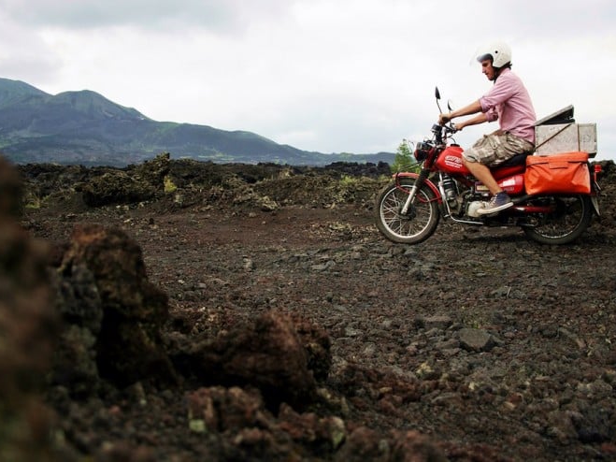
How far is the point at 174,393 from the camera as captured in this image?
195 centimetres

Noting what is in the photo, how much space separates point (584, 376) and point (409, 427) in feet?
4.51

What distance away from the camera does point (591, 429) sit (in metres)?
2.62

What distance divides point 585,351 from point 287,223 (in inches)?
269

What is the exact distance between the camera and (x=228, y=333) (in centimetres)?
232

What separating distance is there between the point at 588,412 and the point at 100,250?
7.73 ft

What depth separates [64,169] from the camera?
19024mm

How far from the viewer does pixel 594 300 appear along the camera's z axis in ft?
14.4

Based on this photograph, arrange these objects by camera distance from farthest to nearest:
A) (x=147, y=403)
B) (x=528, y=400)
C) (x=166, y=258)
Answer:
(x=166, y=258) > (x=528, y=400) > (x=147, y=403)

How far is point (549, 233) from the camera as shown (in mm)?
6845

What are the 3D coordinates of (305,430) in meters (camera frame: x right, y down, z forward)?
(-0.01, 0.62, 1.79)

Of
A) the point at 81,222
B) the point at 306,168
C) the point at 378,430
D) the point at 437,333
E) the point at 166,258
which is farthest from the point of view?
the point at 306,168

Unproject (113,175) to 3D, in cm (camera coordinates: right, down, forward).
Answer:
(-410, -117, 1227)

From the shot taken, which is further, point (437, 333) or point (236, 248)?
point (236, 248)

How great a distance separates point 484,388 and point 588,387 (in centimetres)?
58

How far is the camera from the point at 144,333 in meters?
2.05

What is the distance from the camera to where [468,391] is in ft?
9.64

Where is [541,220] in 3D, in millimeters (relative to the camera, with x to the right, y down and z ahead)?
(2785, -128, 6836)

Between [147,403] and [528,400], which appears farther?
[528,400]

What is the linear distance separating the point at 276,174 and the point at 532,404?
1488 cm

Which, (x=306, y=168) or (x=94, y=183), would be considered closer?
(x=94, y=183)

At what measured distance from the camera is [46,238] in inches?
342

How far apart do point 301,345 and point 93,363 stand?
895mm
